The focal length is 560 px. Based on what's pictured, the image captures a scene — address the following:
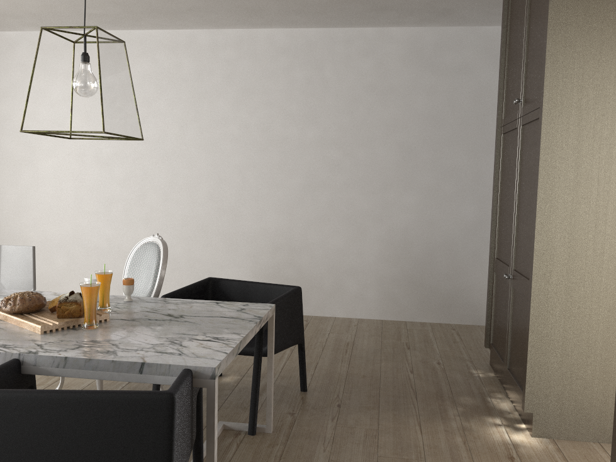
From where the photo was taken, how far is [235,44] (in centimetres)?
463

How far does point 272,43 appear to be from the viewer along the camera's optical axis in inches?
181

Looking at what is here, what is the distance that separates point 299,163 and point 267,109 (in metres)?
0.52

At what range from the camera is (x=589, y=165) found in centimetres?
239

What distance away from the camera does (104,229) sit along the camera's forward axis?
194 inches

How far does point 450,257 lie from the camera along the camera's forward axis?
178 inches

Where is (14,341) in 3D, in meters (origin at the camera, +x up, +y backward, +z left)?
(-0.36, -1.82, 0.95)

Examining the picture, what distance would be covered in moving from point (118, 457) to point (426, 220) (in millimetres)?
3532

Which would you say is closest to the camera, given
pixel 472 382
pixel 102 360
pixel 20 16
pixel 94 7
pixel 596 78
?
pixel 102 360

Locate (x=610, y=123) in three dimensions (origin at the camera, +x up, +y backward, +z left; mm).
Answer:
(458, -2363, -1286)

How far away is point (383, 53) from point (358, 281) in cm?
186

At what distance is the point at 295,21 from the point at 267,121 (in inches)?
32.2

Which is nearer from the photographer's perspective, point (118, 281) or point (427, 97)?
point (427, 97)

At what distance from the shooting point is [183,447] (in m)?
1.50

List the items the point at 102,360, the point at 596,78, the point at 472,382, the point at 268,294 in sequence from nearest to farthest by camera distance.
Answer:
the point at 102,360, the point at 596,78, the point at 268,294, the point at 472,382

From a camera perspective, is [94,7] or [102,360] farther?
[94,7]

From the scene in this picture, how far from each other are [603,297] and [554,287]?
0.21 m

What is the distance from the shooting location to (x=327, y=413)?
273 centimetres

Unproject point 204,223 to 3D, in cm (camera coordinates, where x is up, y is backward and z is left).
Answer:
(6, -480, 89)

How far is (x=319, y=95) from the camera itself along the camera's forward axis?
4.57m

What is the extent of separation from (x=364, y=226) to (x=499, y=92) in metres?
1.63

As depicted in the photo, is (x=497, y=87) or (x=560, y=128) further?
(x=497, y=87)

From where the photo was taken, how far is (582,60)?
7.74ft
